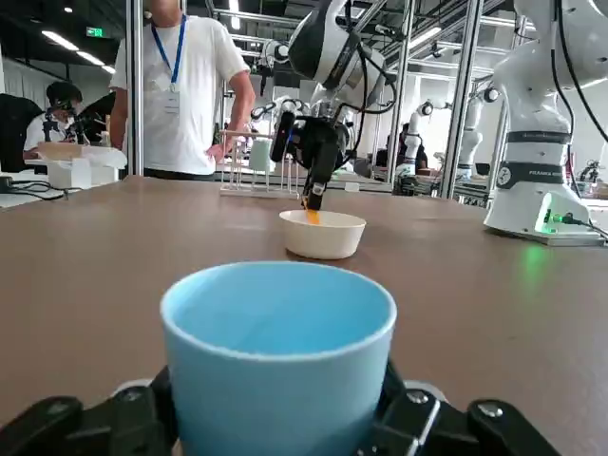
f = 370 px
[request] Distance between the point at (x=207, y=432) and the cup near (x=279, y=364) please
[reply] 3.1 cm
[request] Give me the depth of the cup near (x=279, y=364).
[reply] 8.2 cm
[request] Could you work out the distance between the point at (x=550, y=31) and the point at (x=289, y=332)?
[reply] 76.5 cm
